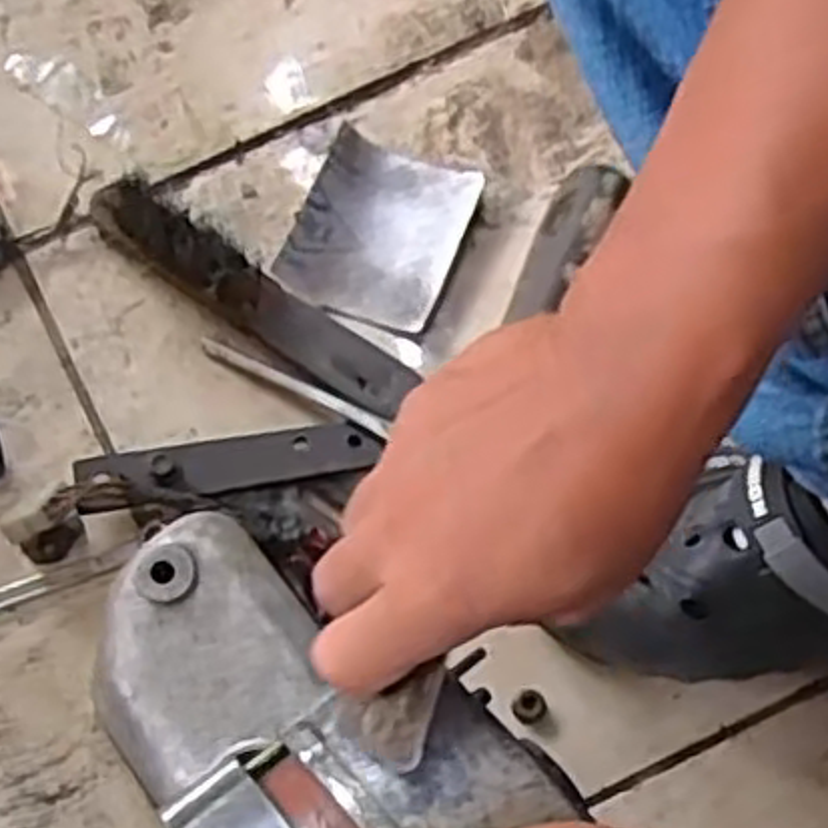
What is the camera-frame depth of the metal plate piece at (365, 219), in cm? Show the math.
Edge pixels: (408, 156), (342, 317)
Physical size across the line of sight: about 9.6 cm
Apparent size = sqrt((408 - 342)^2 + (317 - 156)^2) = 174 px
Focal length: about 1200 px
Distance = focal length * physical size / apparent size = 1200 * 9.6 / 174 = 66.2 cm
